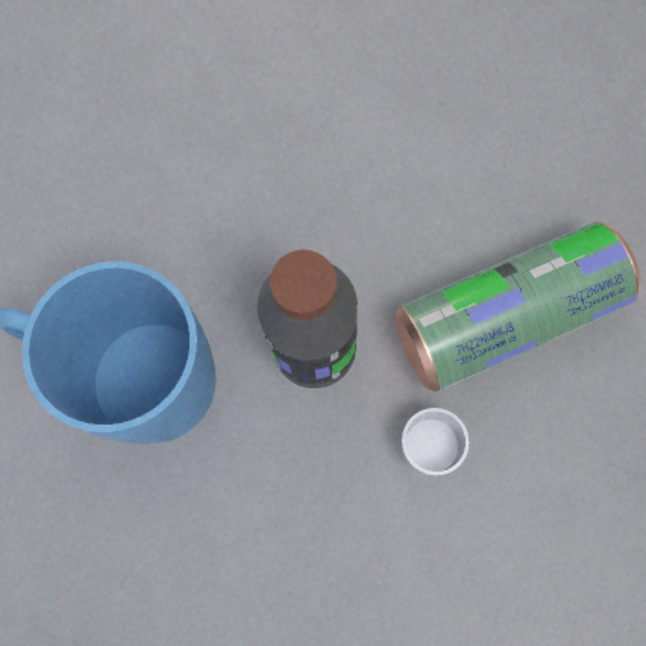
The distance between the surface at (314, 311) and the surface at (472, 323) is 11.7 cm.
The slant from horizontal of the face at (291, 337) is 66°.
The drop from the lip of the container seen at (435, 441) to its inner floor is 2.3 cm.
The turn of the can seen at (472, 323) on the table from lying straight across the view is 24°.
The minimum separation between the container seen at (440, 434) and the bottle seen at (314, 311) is 4.7 cm.
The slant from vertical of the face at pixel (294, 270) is 90°.
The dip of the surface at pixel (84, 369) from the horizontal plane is 85°.
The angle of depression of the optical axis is 75°.
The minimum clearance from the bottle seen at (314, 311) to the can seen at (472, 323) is 2.3 cm.
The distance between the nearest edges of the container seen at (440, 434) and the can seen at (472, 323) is 1.0 cm.
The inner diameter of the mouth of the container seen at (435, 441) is 3.3 cm.
